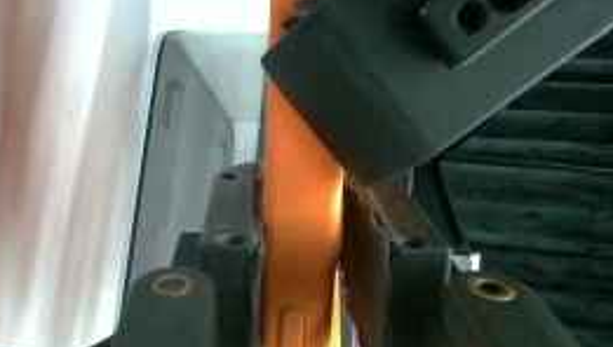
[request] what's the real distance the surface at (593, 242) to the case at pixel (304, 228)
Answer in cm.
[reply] Approximately 220.1 cm.
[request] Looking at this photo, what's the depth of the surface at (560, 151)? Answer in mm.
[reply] Looks like 2042 mm.
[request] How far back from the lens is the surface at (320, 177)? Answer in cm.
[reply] The camera is 7.8 cm from the surface at (320, 177).
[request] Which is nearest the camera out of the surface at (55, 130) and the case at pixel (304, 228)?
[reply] The nearer one is the case at pixel (304, 228).
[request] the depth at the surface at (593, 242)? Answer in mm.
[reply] The surface at (593, 242) sits about 2001 mm away.
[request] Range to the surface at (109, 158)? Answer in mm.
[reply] The surface at (109, 158) sits about 162 mm away.
